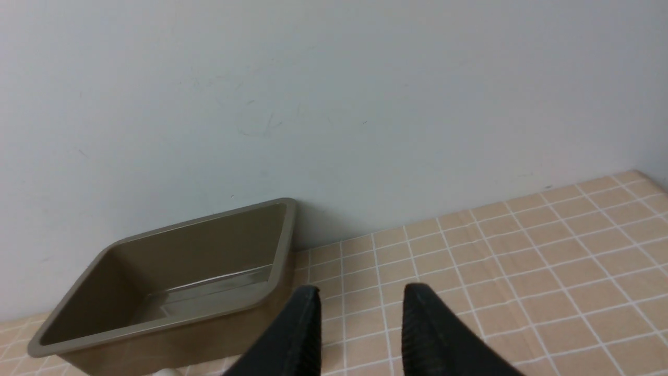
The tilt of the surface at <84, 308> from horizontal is 78°.
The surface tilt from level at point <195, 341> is 75°.
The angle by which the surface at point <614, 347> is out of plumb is 90°.
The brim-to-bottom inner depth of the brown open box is 9 centimeters.
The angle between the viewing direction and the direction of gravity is 65°.
